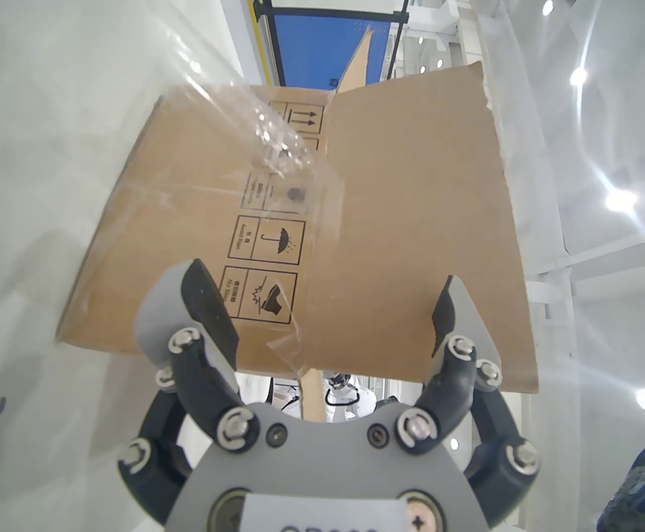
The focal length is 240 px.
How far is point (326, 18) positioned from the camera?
68.53 inches

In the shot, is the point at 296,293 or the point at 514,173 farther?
the point at 514,173

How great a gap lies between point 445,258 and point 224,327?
0.12m

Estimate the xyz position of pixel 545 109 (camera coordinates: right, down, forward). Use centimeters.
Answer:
(391.9, -284.1, 402.3)

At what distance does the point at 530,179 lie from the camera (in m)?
4.42

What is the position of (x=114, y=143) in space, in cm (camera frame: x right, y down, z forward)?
(-16.6, -9.4, 17.5)

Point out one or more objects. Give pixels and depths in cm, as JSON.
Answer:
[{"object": "box wall", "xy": [303, 241], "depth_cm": 16.1}]

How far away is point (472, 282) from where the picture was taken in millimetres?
129

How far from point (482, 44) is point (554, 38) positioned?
1.72 m

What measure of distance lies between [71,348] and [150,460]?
0.536 ft

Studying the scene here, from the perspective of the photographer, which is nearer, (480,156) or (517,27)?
(480,156)

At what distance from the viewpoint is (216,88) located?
0.22 meters

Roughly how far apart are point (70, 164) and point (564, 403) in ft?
18.60

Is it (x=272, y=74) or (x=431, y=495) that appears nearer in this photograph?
(x=431, y=495)

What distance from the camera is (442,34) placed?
5226mm

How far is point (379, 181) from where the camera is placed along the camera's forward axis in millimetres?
168

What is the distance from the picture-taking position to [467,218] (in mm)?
143

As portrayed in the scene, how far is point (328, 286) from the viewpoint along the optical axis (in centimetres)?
14.8
